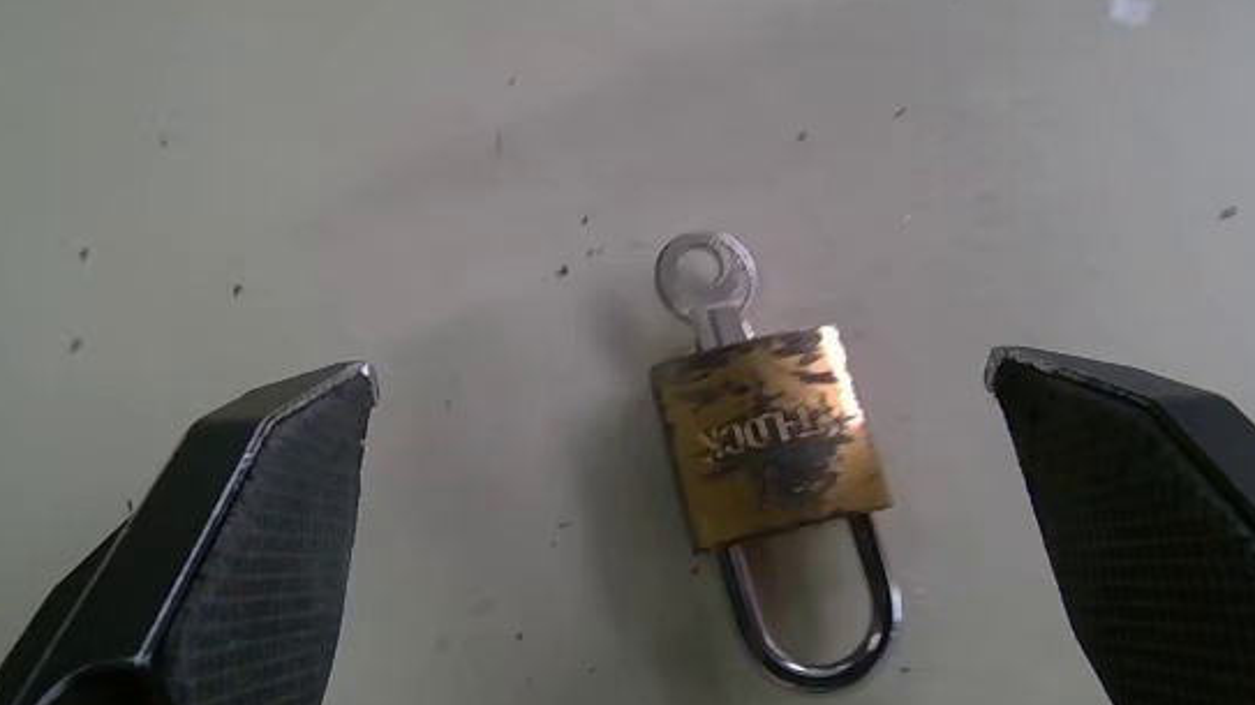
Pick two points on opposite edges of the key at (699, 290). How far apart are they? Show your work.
Physical span ≈ 1.3 cm
Opposite edges: (662, 300), (756, 276)
Span in pixels = √((756 - 662)² + (300 - 276)²) = 97 px
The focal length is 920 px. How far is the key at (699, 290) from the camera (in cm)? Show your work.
Distance = focal length · physical span / span in pixels = 920 · 1.3 / 97 = 12.3 cm
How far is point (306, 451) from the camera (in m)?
0.08
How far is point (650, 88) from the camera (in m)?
0.14
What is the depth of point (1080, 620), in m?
0.09
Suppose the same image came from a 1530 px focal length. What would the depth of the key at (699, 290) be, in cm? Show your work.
Distance = focal length · physical span / span in pixels = 1530 · 1.3 / 97 = 20.5 cm
